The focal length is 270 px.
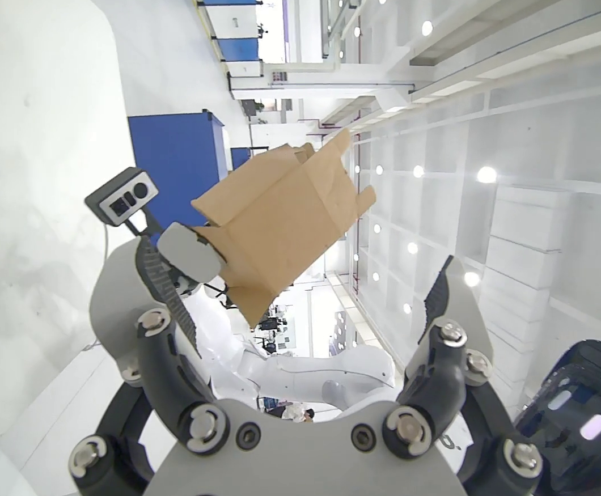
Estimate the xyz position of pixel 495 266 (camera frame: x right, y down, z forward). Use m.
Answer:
(3.347, 0.310, 4.517)

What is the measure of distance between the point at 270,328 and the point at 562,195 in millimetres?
6175

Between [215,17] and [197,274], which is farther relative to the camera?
[215,17]

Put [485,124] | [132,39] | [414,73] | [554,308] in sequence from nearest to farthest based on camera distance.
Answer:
[132,39] < [554,308] < [485,124] < [414,73]

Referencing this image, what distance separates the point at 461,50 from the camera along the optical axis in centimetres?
430.9

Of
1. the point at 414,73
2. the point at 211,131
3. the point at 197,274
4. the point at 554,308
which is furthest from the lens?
the point at 414,73

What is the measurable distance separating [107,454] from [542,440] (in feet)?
1.730

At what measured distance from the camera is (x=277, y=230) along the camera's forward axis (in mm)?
207

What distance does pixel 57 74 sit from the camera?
1.290 feet

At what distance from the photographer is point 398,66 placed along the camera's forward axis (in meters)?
5.338

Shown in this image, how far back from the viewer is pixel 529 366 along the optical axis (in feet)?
13.767

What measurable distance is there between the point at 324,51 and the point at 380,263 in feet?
17.989

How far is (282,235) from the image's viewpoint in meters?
0.210

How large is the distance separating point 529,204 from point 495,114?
5.104 feet

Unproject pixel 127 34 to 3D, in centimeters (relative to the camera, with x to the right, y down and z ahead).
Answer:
(-136.5, -168.3, 203.7)

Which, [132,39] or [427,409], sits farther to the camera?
[132,39]

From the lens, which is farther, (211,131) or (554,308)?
(554,308)

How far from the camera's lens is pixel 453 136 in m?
4.933

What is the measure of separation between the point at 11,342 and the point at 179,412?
0.390 metres

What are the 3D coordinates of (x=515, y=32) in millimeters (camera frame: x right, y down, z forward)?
(2829, -2840, 3255)

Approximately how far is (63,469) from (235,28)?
6014 millimetres

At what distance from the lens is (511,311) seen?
168.86 inches

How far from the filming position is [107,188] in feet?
0.903
